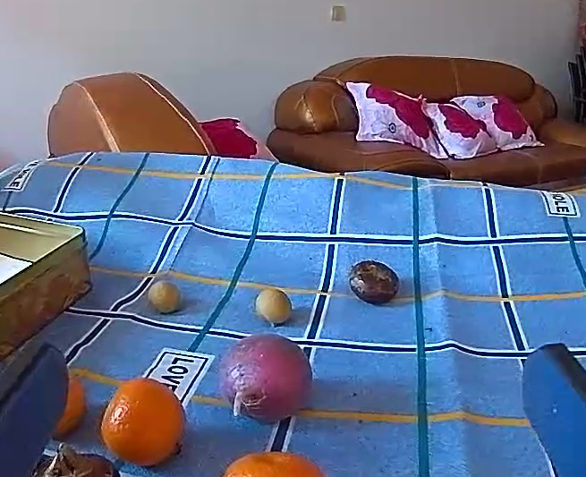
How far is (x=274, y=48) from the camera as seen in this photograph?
9.426ft

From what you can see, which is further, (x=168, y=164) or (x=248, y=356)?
(x=168, y=164)

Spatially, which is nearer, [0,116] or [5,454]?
[5,454]

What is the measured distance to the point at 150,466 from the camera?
26.5 centimetres

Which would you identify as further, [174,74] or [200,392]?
[174,74]

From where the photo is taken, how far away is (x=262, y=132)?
299.8 centimetres

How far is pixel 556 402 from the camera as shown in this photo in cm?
9.3

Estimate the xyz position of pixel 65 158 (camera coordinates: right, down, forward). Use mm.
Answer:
(-282, -95, 636)

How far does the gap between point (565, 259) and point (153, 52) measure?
8.263 ft

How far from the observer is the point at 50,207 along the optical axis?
580 millimetres

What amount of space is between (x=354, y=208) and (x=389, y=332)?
17.1cm

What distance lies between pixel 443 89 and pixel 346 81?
2.094 feet

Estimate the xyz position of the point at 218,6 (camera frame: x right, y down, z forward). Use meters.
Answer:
(-0.389, -1.197, 2.657)

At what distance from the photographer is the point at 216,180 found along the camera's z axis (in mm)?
593

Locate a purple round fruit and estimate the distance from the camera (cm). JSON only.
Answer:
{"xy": [265, 376], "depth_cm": 28.6}

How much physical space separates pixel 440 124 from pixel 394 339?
97.18 inches

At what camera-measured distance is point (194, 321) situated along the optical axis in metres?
0.413

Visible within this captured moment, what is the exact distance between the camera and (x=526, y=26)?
3.688 m
